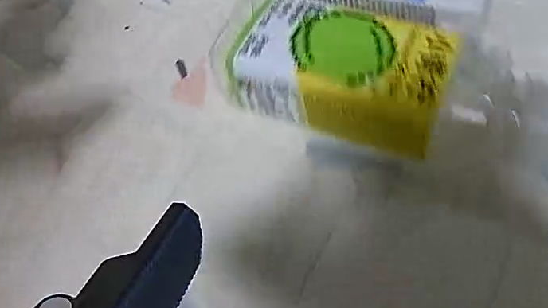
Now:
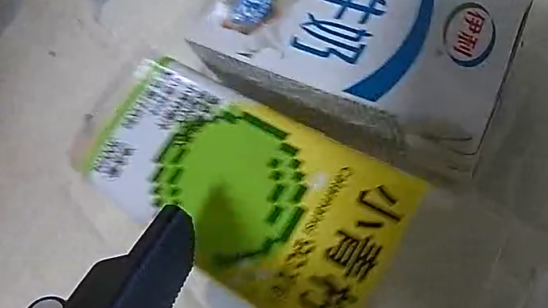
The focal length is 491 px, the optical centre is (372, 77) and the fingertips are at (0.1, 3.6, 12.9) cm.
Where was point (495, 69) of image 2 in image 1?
out of view
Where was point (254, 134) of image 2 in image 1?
[353, 21]
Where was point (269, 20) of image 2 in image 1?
out of view
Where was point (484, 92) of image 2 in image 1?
out of view
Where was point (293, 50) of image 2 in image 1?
out of view
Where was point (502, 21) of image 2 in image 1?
out of view
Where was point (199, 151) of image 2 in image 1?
[319, 33]
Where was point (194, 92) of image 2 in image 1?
[306, 4]
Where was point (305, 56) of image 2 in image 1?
out of view
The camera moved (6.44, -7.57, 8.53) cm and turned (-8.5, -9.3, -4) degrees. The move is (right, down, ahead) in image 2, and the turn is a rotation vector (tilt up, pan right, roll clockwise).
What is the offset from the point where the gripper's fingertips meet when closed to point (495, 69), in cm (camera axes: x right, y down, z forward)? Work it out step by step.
Match in image 1: out of view, so can't triangulate
Estimated depth ≈ 13.7 cm
Right of the camera = (x - centre x) × depth / focal length = (495 - 372) × 13.7 / 491 = 3.4 cm
Down from the camera = (y - centre y) × depth / focal length = (69 - 77) × 13.7 / 491 = -0.2 cm
Offset = (right, down, depth) - fingertips = (3.4, -0.2, 13.7) - (0.1, 3.6, 12.9) = (3.3, -3.8, 0.8) cm
Between the fingers? no
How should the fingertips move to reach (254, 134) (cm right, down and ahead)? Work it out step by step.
Match in image 1: (353, 21)
Lens distortion: small
With the camera's turn undone = (353, 21) rotated by (8.5, 9.3, 4) degrees = (440, -54)
Shift in y = -54 - 134 = -188 px
Pixels from centre = -54 - 77 = -131 px
Depth = (focal length × move down - pixels from centre × move ahead) / shift = (491 × (-7.57) - (-131) × 8.53) / (-188) = (-3716.87 - (-1117.43)) / (-188) = -2599.44 / (-188) = 13.8 cm
Right of the camera = (x - centre x) × depth / focal length = (254 - 372) × 13.8 / 491 = -3.3 cm
Down from the camera = (y - centre y) × depth / focal length = (134 - 77) × 13.8 / 491 = 1.6 cm
Offset = (right, down, depth) - fingertips = (-3.3, 1.6, 13.8) - (0.1, 3.6, 12.9) = (-3.4, -2.0, 0.9) cm
Between the fingers? maybe
